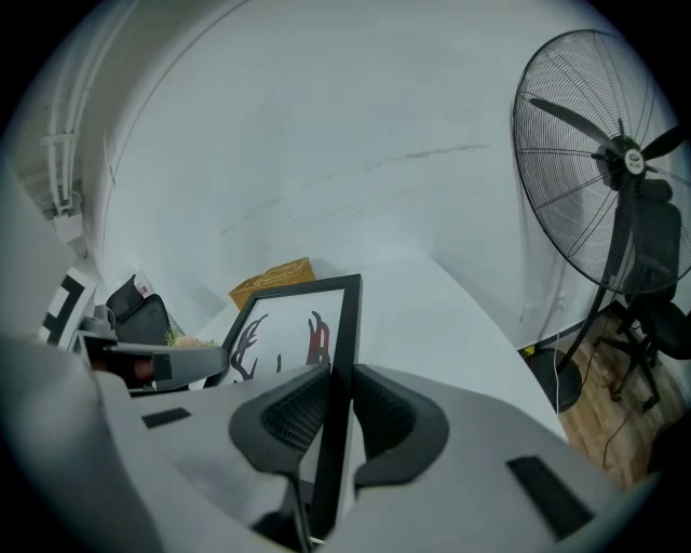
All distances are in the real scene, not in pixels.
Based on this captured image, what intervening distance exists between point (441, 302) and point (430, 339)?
0.095m

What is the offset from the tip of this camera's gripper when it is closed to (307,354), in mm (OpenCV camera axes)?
(-25, 7, 19)

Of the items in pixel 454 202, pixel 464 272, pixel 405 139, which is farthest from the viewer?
pixel 464 272

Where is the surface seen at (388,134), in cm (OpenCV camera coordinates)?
(11.6, -40.9, 35.4)

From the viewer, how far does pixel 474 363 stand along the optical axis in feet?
0.552

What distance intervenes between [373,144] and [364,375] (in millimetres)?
528

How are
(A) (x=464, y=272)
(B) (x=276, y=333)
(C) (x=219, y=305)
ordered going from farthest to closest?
(C) (x=219, y=305) → (A) (x=464, y=272) → (B) (x=276, y=333)

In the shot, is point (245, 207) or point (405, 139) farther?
point (245, 207)

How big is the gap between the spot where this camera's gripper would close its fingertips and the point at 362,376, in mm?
22

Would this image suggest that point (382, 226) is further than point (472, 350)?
Yes

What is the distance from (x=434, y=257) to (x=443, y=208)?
0.158 meters

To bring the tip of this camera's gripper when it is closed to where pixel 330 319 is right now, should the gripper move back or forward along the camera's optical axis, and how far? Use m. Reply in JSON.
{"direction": "forward", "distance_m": 0.032}

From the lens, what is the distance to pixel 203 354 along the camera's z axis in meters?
0.117

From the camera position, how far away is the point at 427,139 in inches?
13.48

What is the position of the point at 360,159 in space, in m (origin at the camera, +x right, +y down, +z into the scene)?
(0.039, -0.349, 0.399)

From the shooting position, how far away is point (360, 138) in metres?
0.370

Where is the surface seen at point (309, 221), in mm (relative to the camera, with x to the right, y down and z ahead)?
(-121, -196, 507)

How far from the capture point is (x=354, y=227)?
49.6 cm

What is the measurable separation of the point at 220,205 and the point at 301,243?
37.4cm

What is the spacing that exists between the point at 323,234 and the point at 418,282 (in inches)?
12.93

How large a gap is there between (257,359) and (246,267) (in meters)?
0.612

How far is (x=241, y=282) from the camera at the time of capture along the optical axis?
0.668m

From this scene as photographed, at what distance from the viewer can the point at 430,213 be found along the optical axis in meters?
0.441

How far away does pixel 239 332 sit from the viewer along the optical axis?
0.153 meters

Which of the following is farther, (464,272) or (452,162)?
(464,272)

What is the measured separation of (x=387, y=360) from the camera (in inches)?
8.86

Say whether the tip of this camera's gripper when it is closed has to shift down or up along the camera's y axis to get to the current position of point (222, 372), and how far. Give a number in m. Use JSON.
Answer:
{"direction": "down", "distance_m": 0.038}
